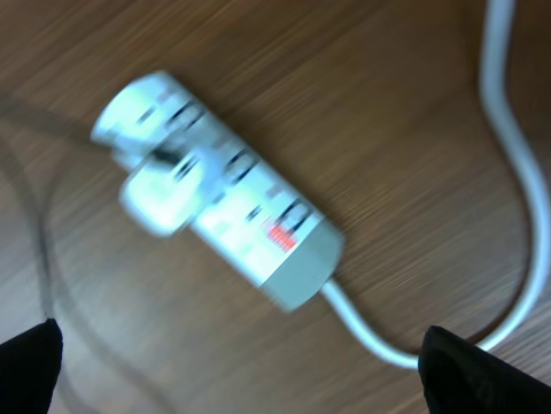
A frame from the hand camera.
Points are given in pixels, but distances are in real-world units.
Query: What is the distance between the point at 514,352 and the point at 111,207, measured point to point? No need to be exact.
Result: approx. 33 centimeters
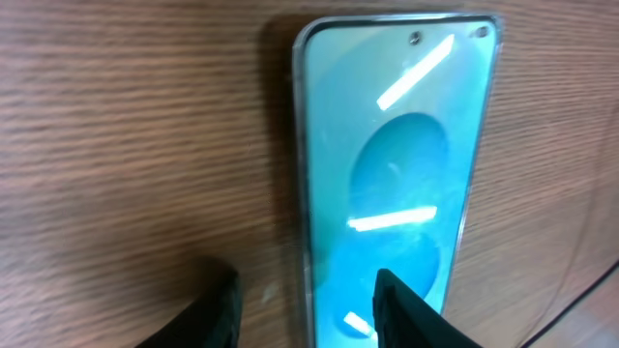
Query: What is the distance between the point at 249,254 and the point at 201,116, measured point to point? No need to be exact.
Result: approx. 4 centimeters
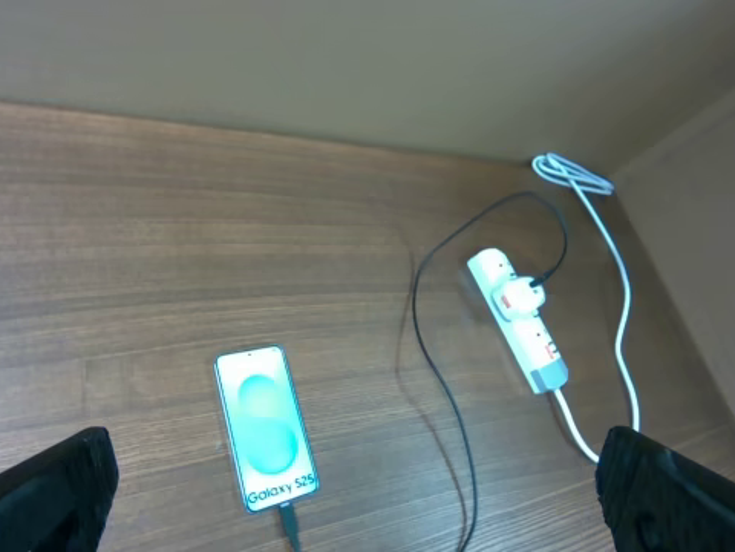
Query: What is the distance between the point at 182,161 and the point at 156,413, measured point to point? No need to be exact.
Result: approx. 29 centimeters
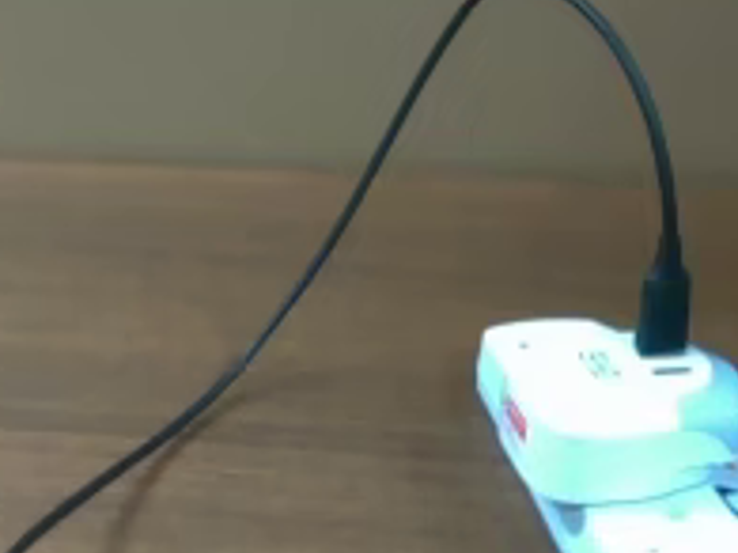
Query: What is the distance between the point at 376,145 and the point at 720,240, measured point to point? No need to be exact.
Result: approx. 17 centimeters
